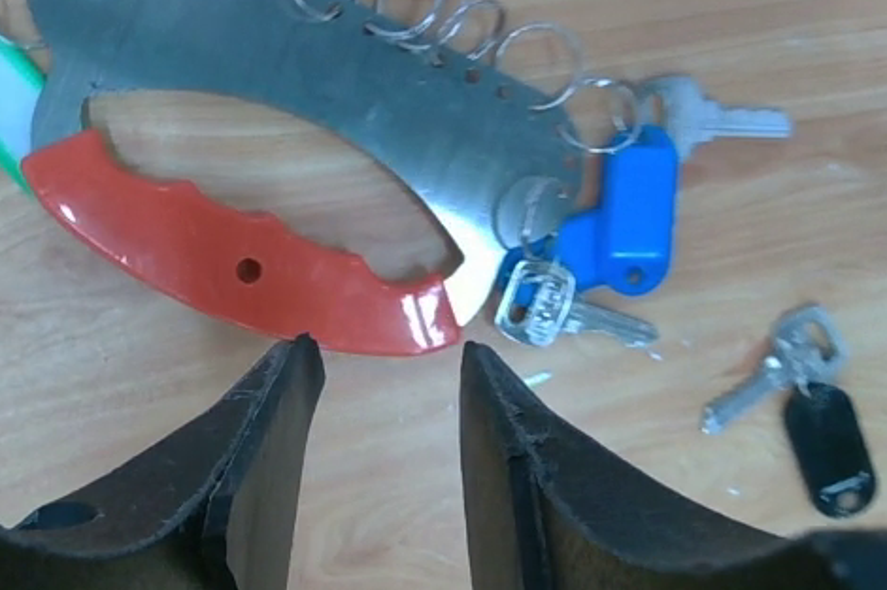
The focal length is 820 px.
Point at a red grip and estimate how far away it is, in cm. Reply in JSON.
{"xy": [221, 255], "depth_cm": 20.6}
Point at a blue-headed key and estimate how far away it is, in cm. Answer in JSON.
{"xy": [616, 240], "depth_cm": 22.9}
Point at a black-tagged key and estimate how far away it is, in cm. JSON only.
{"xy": [821, 415], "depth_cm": 25.3}
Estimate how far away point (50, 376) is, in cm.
20.6
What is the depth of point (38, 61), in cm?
19.8
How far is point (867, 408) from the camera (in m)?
0.264
